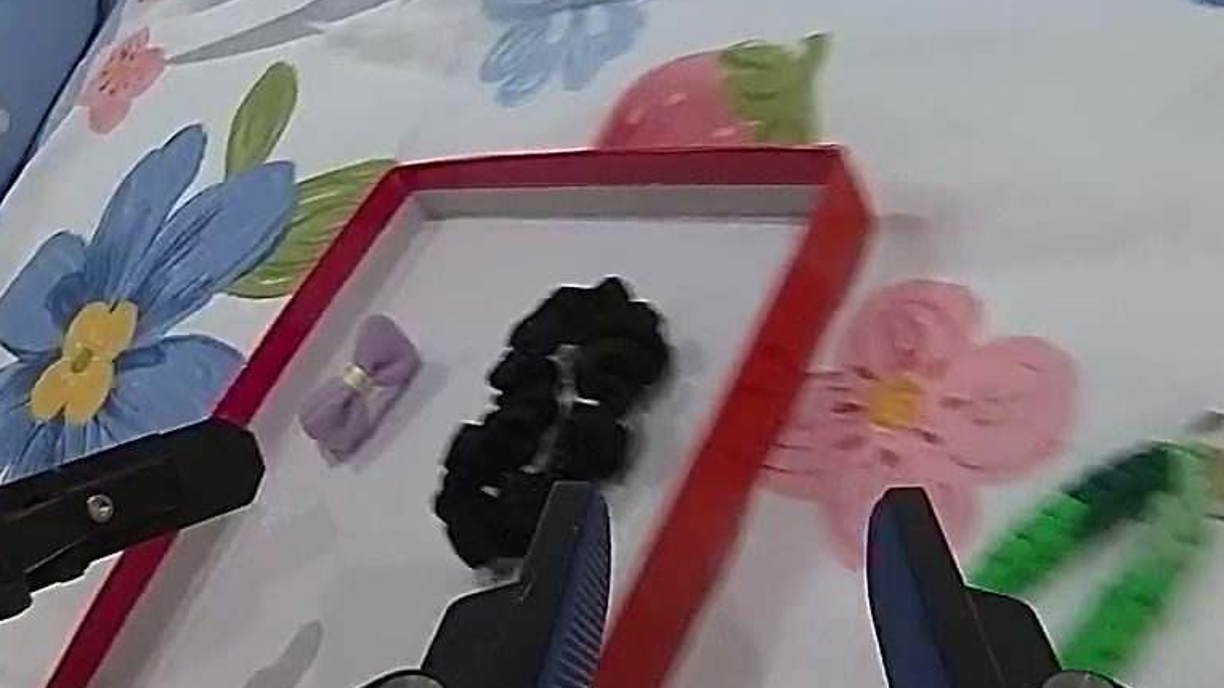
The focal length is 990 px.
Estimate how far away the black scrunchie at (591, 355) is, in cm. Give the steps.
True span ≈ 9.0 cm
Edges: (476, 569), (629, 292)
Span in the image = √((629 - 476)² + (569 - 292)²) = 316 px
Depth = focal length × true span / span in the image = 990 × 9.0 / 316 = 28.2 cm
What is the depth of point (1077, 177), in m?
0.26
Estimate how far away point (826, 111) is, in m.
0.31
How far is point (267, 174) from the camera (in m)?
0.45
